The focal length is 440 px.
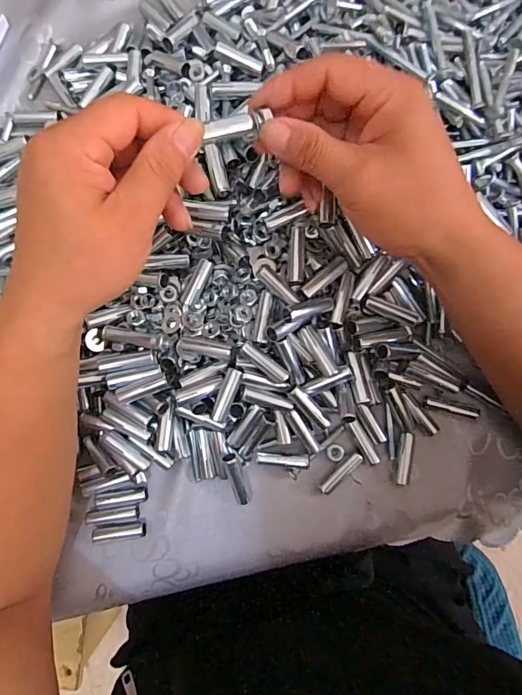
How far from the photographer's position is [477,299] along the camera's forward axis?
0.263 m

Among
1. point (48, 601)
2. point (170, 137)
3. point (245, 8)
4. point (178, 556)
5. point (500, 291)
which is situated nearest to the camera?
point (170, 137)

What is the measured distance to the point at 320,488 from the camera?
0.340 meters

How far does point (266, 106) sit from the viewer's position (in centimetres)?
24.7

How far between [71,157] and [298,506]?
0.906ft

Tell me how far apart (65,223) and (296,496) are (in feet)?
0.818

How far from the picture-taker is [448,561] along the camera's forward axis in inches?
20.17

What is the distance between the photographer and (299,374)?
325 millimetres

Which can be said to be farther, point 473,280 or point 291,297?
point 291,297

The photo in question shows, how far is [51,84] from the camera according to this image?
0.382 metres

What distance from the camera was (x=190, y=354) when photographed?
0.332m

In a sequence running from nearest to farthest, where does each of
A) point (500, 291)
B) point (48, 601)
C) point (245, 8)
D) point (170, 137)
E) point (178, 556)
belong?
point (170, 137) → point (500, 291) → point (48, 601) → point (178, 556) → point (245, 8)

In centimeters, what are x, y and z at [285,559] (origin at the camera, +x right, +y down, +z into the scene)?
(1.8, 16.2, 34.1)

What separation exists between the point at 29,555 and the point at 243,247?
247 mm

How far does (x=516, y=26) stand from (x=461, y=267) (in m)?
0.222

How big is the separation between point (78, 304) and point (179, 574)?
0.744 ft

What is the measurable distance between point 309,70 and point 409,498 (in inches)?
11.57

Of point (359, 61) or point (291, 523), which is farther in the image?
point (291, 523)

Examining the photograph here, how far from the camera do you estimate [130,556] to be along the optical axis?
335mm

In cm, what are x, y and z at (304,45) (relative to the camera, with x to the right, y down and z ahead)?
(3.3, -23.0, 33.9)

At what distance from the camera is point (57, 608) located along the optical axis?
1.073 feet

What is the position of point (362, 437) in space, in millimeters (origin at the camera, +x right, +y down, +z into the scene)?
(76, 68, 341)

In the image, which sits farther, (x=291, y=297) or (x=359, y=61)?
(x=291, y=297)
